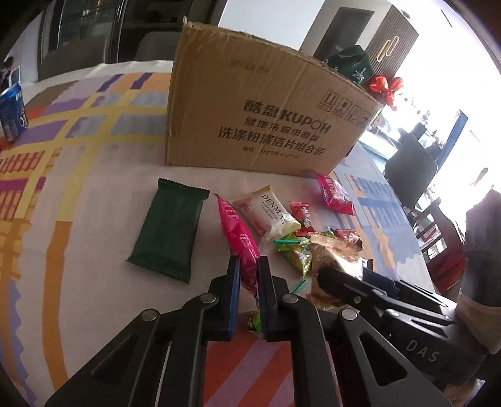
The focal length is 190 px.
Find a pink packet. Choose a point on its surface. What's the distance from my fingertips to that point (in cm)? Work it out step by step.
Where the fingertips would meet: at (247, 263), depth ≈ 13.1 cm
Pink packet: at (242, 245), depth ≈ 11.9 cm
Ahead = object depth − fingertip depth = 11.9 − 13.1 = -1.2 cm
Right of the fingertips ≈ -0.3 cm
Down from the fingertips ≈ -1.5 cm
Total distance = √(ahead² + right² + down²) = √((-1.2)² + (-0.3)² + (-1.5)²) = 1.9 cm
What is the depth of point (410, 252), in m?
0.278
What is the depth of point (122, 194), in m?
0.163
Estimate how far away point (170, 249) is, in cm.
14.3
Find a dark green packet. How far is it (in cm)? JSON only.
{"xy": [164, 245], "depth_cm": 14.3}
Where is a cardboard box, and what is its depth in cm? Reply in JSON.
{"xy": [251, 103], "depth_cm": 15.1}
